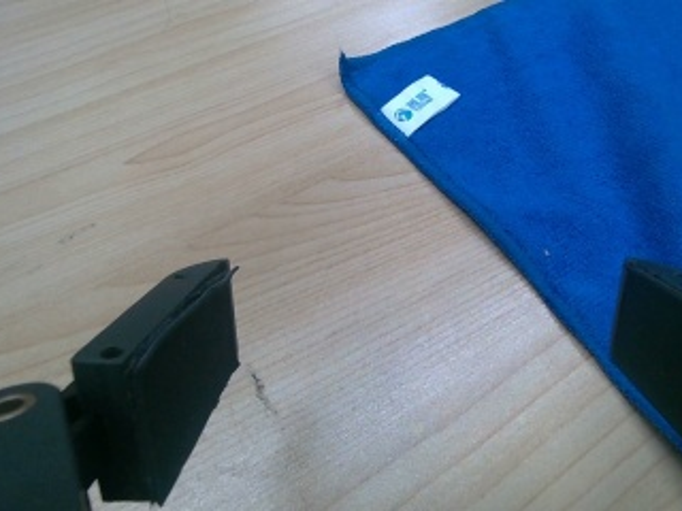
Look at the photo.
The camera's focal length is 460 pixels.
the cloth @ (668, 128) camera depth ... 0.196 m
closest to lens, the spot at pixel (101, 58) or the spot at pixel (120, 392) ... the spot at pixel (120, 392)
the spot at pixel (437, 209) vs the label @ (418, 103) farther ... the label @ (418, 103)
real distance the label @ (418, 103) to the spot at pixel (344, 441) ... 0.151 m
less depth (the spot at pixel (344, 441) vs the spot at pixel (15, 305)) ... the spot at pixel (344, 441)
